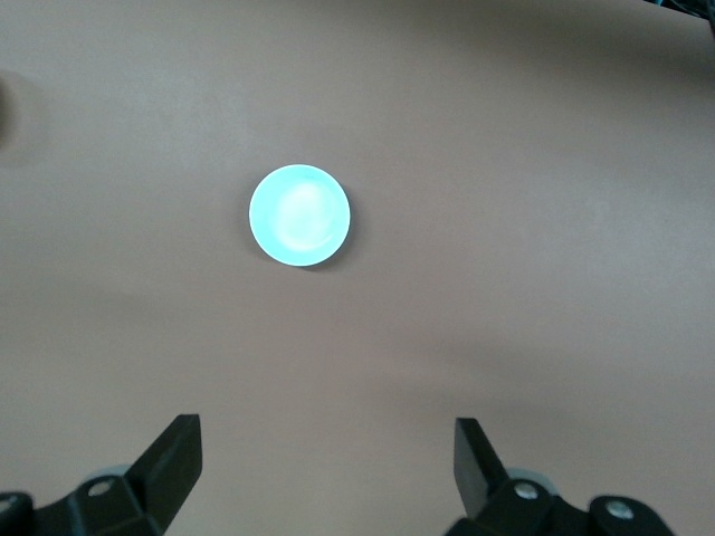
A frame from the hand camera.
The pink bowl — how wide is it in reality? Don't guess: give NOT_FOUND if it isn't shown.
NOT_FOUND
